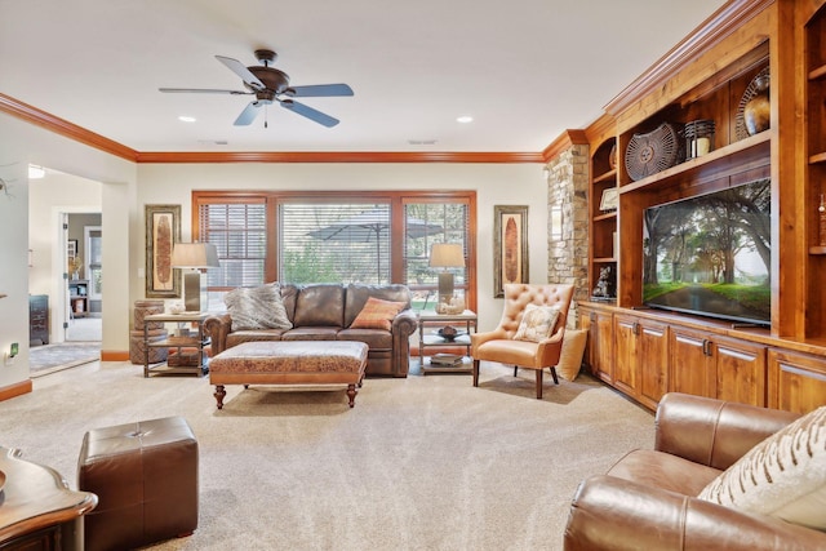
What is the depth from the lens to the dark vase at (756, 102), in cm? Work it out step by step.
Opposite edges: (756, 76), (756, 134)
Real span across the line of sight ≈ 33.2 cm
Apparent span = 134 - 76 = 58 px
Focal length ≈ 470 px
Distance = focal length * real span / apparent span = 470 * 33.2 / 58 = 269.0 cm
